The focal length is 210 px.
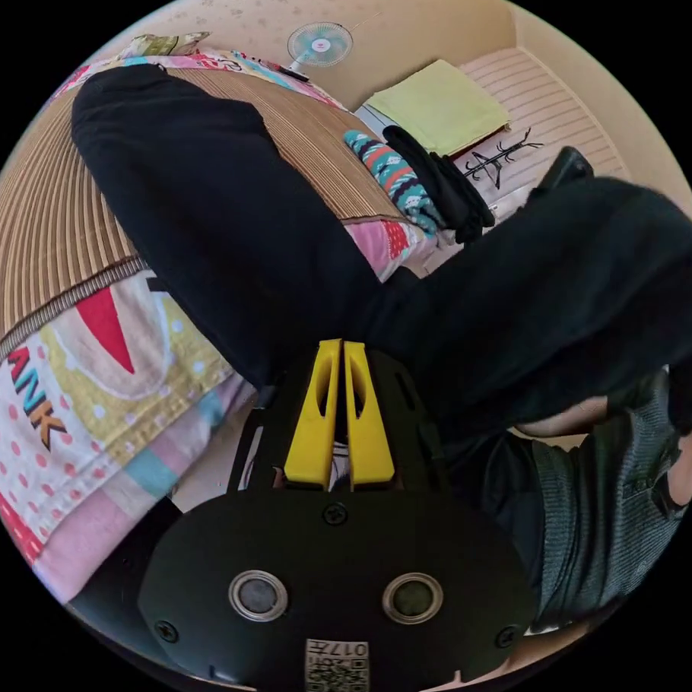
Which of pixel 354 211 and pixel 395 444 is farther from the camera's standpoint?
pixel 354 211

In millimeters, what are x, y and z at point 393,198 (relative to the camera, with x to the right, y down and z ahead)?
(139, -431, 533)

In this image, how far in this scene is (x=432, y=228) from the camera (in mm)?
640

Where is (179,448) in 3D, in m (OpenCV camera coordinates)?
(-0.146, 0.089, 0.142)

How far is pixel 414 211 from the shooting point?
52.8 centimetres

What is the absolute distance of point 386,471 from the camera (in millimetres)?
62

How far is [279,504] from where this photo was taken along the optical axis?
46mm

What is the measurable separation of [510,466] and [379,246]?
1.529 feet

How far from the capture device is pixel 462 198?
64.5cm

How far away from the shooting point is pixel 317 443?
0.07m

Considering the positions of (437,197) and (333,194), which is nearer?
(333,194)

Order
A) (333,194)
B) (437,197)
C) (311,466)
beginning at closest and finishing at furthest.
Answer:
(311,466), (333,194), (437,197)

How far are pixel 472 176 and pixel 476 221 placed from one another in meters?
1.69

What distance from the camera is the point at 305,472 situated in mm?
61

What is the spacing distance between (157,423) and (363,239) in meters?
0.38

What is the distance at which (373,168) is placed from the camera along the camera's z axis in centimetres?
52.7

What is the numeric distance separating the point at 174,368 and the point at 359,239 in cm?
32.4

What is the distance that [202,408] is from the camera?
6.26 inches

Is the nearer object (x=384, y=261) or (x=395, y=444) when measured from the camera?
(x=395, y=444)

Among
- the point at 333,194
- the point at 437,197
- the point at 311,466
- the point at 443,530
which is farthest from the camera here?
the point at 437,197

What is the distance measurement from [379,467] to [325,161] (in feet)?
1.74

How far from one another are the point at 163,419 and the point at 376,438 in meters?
0.16

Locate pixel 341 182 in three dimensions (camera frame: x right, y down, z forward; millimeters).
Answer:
(-9, -329, 361)
